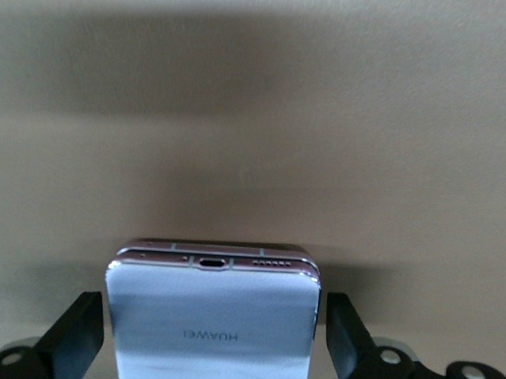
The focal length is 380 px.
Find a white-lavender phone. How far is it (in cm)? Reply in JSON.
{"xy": [214, 314], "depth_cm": 13.2}
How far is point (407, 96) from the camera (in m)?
0.12
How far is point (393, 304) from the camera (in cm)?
14.6
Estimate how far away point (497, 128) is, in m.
0.12
